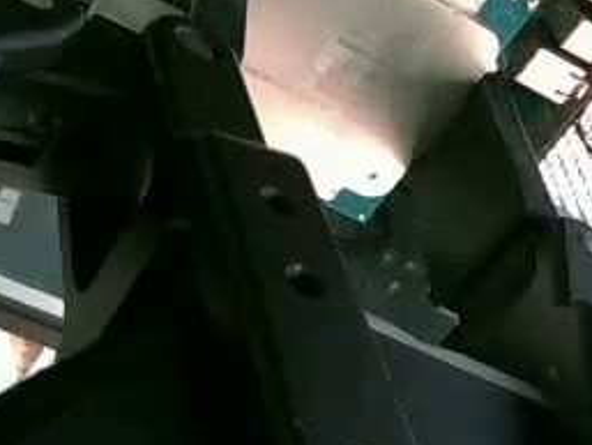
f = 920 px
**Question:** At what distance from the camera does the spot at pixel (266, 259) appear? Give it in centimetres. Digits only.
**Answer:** 7.9

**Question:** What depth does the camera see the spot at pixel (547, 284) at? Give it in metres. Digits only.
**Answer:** 0.111

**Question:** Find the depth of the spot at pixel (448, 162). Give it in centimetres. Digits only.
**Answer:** 14.8

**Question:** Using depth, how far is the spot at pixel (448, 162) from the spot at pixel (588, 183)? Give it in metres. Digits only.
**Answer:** 0.194

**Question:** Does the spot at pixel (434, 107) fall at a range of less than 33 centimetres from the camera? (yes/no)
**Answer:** Yes

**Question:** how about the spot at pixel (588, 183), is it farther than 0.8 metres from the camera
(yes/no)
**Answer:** No

